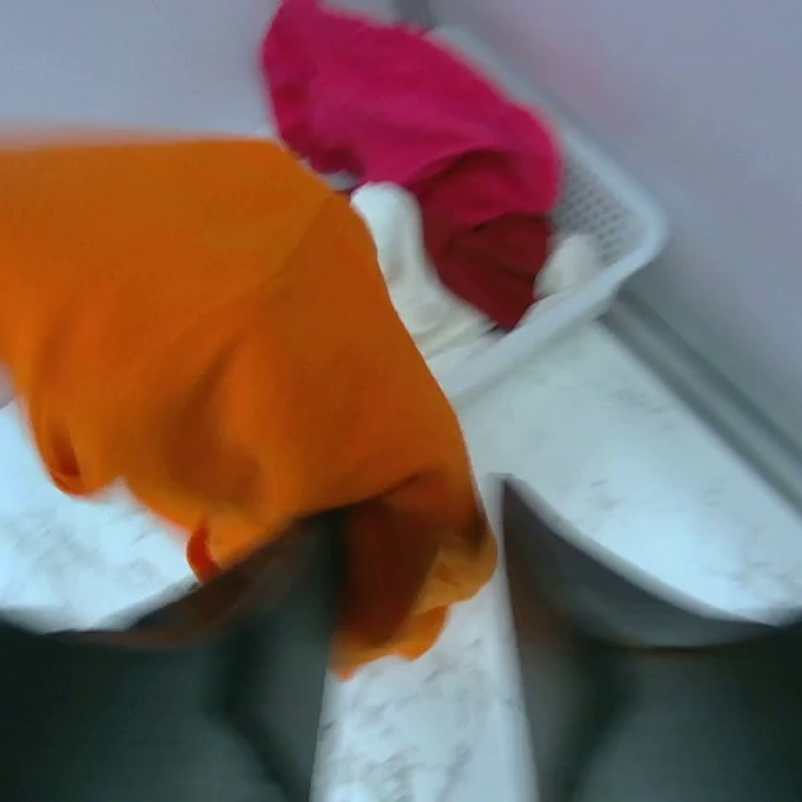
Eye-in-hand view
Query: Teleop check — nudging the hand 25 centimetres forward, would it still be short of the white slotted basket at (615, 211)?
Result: yes
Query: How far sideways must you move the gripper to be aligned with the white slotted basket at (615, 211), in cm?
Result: right by 14 centimetres
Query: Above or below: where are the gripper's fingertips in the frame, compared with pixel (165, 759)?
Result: above
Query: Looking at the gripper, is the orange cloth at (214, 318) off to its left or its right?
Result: left
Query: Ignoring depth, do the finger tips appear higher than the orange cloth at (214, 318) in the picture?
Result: no
